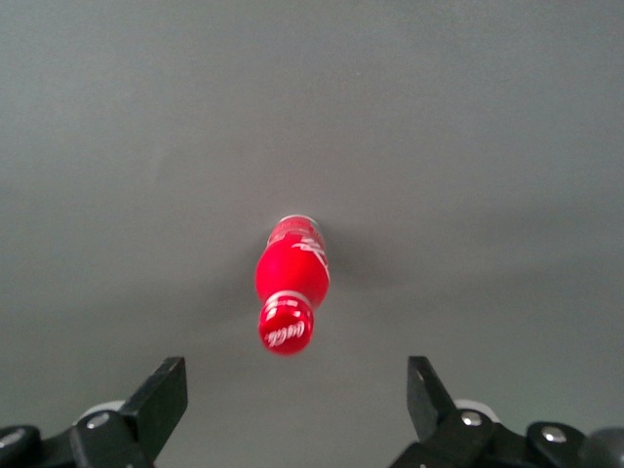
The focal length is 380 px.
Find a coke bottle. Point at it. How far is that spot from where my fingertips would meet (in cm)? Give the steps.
Where the fingertips would meet: at (292, 363), depth ≈ 15.5 cm
Coke bottle: at (291, 270), depth ≈ 24.1 cm
Forward = object depth - fingertip depth = 24.1 - 15.5 = 8.6 cm
Right of the fingertips ≈ -0.6 cm
Down from the fingertips ≈ -3.0 cm
Total distance = sqrt(forward^2 + right^2 + down^2) = sqrt(8.6^2 + (-0.6)^2 + (-3.0)^2) = 9.1 cm
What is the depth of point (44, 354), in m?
0.40
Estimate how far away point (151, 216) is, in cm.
36.5
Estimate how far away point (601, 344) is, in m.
0.42
